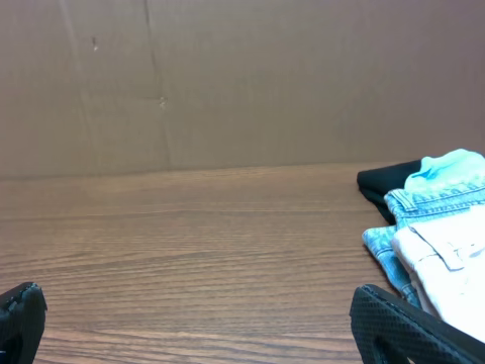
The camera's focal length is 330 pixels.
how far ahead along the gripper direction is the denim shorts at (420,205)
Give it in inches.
10.0 inches.
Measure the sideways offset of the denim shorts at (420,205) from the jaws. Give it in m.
Right: 0.251 metres.
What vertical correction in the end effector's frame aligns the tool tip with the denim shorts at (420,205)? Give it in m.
Down: 0.107 metres.
